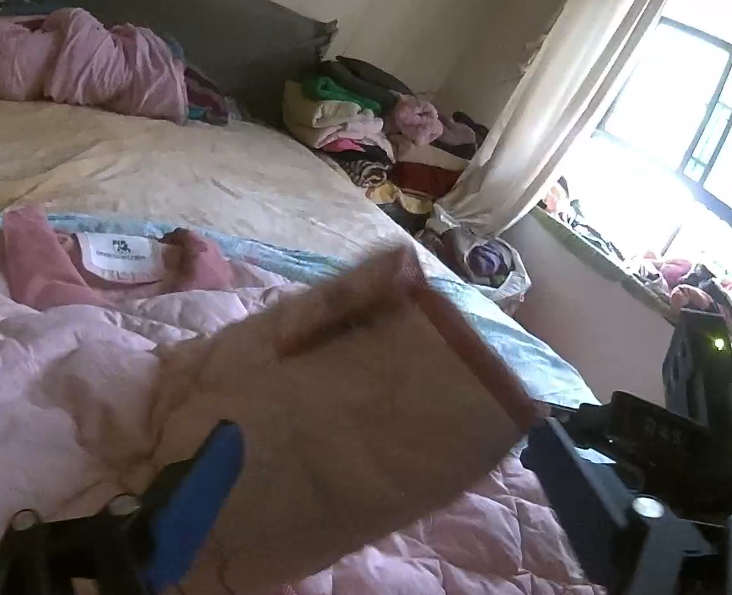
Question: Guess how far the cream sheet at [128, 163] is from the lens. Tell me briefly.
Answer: 0.61 metres or so.

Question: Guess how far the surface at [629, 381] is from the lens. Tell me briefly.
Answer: 1.54 metres or so.

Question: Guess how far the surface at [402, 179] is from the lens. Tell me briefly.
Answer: 1.78 metres or so.

